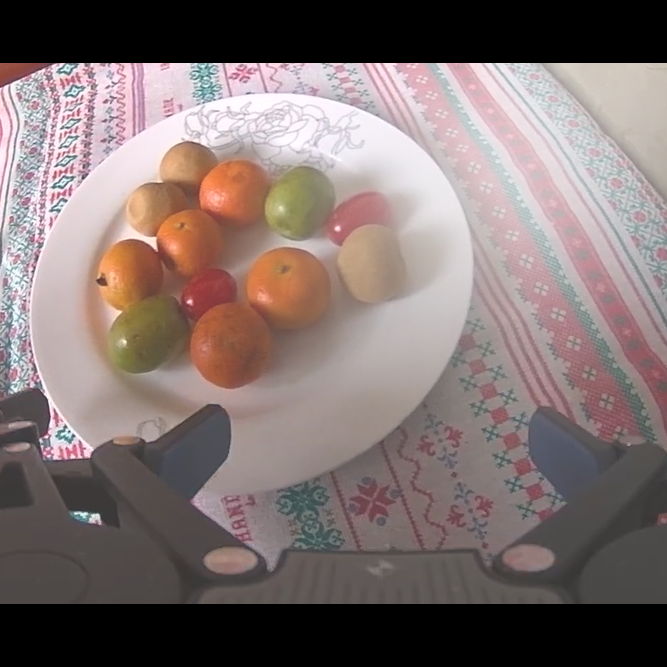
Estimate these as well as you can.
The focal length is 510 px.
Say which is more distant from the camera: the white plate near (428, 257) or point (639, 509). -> white plate near (428, 257)
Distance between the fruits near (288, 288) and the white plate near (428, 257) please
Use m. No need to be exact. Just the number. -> 0.06
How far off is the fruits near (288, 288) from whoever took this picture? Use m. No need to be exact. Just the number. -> 0.19
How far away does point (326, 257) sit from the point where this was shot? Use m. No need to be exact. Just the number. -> 0.22
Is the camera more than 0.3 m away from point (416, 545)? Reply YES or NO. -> NO
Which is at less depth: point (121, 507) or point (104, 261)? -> point (121, 507)
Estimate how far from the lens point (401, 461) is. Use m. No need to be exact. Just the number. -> 0.19
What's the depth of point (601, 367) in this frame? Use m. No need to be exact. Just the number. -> 0.19
